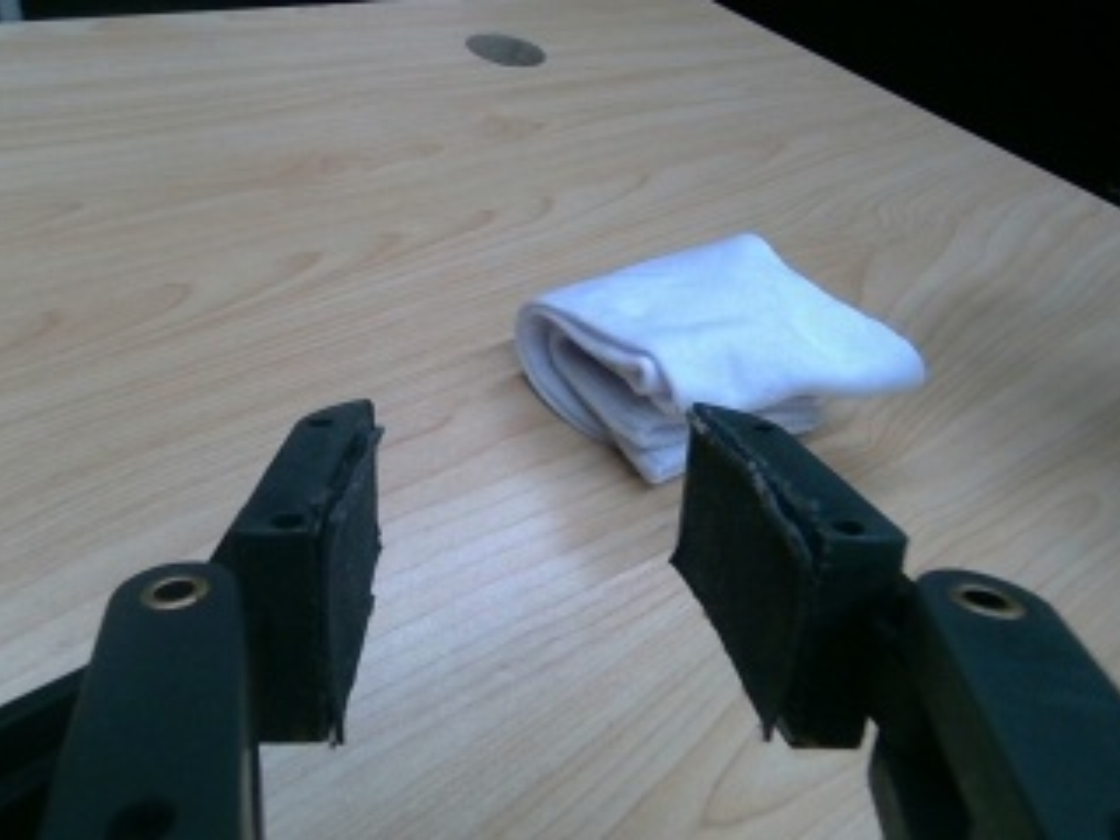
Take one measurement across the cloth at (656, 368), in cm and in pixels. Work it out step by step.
True size: about 9.7 cm
Opposite edges: (550, 406), (844, 303)
Size in the image = sqrt((844 - 550)^2 + (406 - 303)^2) = 312 px
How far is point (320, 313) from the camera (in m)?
0.265
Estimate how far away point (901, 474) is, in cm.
25.5
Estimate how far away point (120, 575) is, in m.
0.185
